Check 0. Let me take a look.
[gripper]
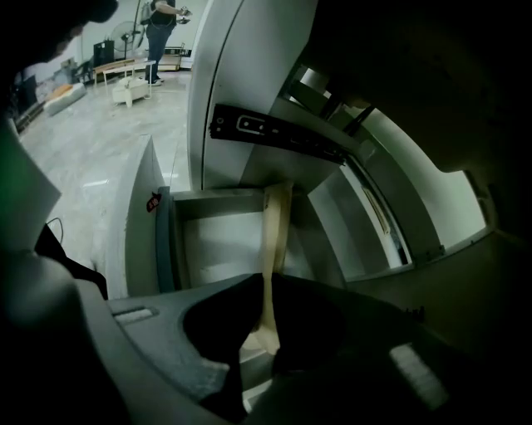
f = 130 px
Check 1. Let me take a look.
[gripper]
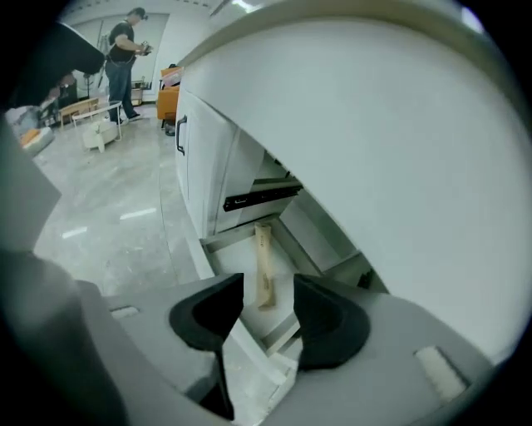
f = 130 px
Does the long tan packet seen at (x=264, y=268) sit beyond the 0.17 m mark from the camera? Yes.
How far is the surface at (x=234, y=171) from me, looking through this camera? 0.162 m.
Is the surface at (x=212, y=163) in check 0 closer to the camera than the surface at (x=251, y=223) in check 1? Yes.
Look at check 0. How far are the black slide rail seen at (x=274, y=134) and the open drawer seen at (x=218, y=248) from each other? 0.172 m.
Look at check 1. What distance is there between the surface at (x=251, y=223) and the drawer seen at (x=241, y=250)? 0.072 m.
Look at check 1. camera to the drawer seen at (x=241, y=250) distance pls 0.306 m.
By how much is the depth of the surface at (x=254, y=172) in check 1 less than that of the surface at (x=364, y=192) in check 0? 0.210 m.
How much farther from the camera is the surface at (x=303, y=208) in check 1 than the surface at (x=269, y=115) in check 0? 0.491 m.
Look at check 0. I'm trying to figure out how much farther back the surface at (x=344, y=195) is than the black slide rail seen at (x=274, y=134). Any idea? 0.288 m.
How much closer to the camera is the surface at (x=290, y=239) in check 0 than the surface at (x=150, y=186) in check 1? 0.466 m.
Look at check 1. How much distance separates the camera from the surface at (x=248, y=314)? 0.224 m.
